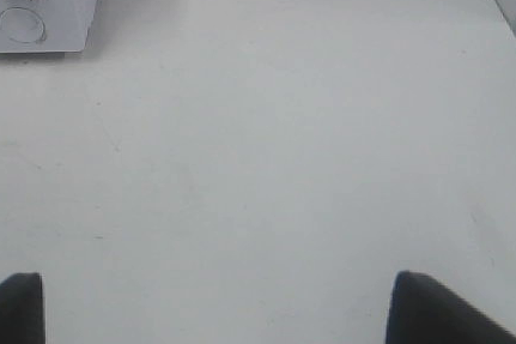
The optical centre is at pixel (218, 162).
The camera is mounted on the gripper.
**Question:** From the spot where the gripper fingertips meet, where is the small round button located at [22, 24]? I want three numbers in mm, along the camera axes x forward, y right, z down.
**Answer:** [368, -159, -141]

